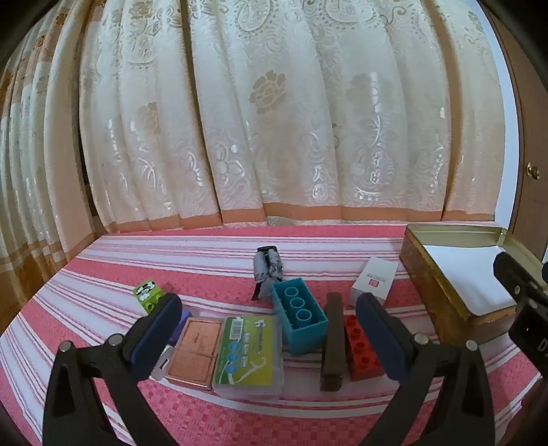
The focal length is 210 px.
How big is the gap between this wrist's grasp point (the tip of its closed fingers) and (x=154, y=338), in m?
0.077

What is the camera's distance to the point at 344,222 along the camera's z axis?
425mm

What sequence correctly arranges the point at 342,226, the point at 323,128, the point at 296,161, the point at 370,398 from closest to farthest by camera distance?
the point at 370,398 → the point at 323,128 → the point at 296,161 → the point at 342,226

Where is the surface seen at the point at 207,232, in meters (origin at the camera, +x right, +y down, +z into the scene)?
(-0.126, -0.005, 0.425)

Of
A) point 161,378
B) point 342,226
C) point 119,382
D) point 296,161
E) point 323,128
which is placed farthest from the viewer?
point 342,226

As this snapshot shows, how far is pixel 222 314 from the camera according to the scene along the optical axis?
0.223m

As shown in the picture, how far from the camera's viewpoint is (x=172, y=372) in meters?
0.136

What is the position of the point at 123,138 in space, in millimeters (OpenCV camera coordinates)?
(-326, -217, 354)

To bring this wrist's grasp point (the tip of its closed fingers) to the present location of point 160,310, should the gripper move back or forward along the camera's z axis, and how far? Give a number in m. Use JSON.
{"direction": "back", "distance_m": 0.050}

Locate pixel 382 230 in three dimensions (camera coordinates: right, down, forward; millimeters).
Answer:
(225, -9, 369)

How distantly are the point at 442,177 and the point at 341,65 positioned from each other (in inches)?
12.41

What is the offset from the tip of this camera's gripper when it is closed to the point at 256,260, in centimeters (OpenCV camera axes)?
(-1.2, -0.8, 8.2)

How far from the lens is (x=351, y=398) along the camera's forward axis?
12.0cm

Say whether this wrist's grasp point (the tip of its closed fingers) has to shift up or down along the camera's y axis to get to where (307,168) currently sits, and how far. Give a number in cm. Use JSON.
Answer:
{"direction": "up", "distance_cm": 15.6}

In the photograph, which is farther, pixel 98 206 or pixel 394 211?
pixel 98 206

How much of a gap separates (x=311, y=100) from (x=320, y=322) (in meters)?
0.332

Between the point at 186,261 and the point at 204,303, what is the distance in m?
0.116

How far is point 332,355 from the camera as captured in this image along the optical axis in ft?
0.455

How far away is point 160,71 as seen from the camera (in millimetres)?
268

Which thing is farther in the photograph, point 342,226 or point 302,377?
point 342,226

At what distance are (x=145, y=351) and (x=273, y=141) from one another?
0.382 metres

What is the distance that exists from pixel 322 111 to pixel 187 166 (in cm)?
27.2

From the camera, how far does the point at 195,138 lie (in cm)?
34.2

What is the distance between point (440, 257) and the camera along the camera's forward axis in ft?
0.822

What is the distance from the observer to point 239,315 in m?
0.221

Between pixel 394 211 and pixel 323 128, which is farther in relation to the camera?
pixel 394 211

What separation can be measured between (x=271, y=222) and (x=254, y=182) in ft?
0.347
